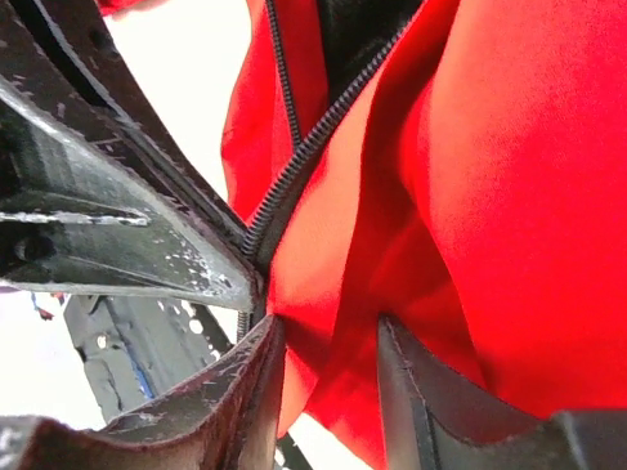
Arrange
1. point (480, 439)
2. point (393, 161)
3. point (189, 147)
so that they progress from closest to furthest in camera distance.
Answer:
1. point (480, 439)
2. point (393, 161)
3. point (189, 147)

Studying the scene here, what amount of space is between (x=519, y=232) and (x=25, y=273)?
0.471ft

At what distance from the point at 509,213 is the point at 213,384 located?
0.251 feet

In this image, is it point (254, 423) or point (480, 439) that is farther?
point (254, 423)

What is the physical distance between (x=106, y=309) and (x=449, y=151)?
12.37 inches

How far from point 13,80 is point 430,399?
0.118m

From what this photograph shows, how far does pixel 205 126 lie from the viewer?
1.082 ft

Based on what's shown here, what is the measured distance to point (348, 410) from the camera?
161 millimetres

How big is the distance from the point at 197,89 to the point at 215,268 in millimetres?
235

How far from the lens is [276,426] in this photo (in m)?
0.123

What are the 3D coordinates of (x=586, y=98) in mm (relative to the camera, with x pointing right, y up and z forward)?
(57, 29, 104)

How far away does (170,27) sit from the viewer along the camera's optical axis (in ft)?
1.265

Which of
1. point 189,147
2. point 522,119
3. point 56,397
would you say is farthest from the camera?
point 56,397

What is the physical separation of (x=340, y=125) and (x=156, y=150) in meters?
0.052

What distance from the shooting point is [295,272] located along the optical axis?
0.137m

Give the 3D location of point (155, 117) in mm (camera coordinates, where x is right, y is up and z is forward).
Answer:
(-45, 33, 148)

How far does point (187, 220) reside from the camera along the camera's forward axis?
13.6 cm

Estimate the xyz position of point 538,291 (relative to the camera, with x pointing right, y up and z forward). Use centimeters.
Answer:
(5.6, -1.4, 12.1)

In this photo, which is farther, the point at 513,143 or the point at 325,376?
the point at 325,376

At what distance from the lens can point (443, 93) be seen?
0.120m

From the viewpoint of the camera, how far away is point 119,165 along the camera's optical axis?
132 millimetres

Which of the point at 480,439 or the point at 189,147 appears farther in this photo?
the point at 189,147

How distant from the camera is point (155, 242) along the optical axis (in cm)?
14.4
